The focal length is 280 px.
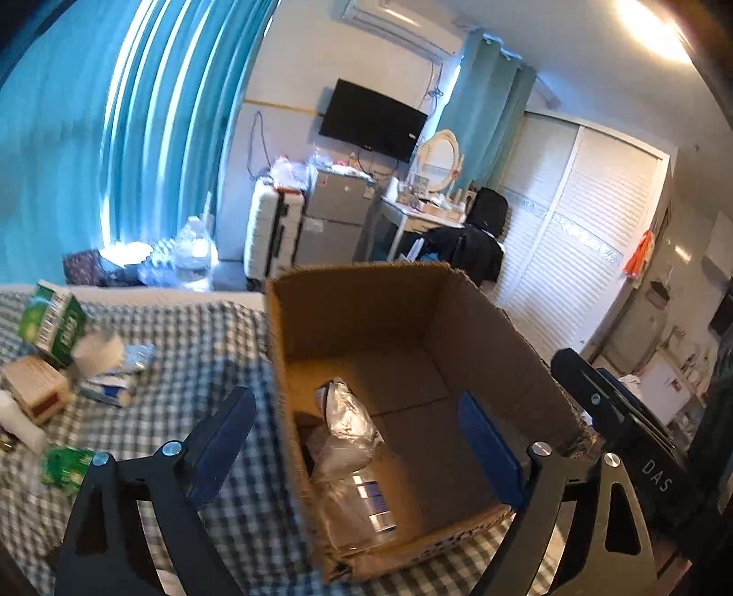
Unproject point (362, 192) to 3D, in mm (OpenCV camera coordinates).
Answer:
(37, -731, 1622)

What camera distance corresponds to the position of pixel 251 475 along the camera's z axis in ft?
0.79

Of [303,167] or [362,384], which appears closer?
[362,384]

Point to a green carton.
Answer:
(52, 321)

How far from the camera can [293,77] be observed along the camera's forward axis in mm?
1303

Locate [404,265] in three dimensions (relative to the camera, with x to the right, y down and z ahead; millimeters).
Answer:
(56, -55, 322)

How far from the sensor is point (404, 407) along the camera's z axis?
338 millimetres

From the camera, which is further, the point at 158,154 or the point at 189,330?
the point at 158,154

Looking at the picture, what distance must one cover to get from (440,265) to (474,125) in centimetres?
222.6

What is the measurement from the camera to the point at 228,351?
356 millimetres

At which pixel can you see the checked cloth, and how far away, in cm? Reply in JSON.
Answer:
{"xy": [183, 348], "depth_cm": 34.2}

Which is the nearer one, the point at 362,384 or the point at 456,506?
the point at 456,506

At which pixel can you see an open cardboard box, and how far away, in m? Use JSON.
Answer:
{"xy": [481, 316], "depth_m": 0.297}

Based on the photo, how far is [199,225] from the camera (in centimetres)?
132.8

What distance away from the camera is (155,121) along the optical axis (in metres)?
1.17

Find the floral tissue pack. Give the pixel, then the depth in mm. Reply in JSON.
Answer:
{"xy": [341, 428], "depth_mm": 197}

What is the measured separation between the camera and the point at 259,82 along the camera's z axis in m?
1.26

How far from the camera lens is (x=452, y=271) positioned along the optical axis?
13.35 inches

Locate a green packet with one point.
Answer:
(68, 463)

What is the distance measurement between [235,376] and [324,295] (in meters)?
0.17

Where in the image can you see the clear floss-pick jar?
[367,500]

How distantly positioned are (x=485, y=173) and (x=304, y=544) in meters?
2.65

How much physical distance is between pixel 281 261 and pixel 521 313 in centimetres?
189.8
